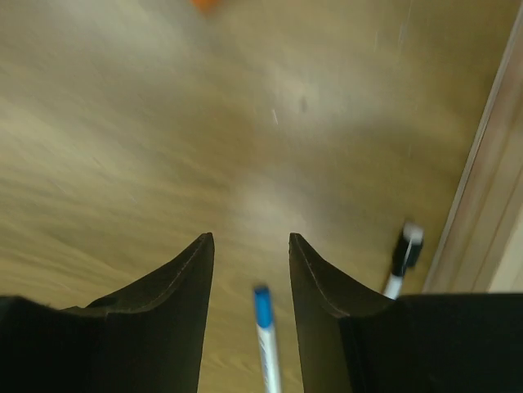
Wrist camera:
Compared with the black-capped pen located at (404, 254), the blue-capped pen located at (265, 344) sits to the left in the photo.
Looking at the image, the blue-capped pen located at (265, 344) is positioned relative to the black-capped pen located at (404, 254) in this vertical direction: down.
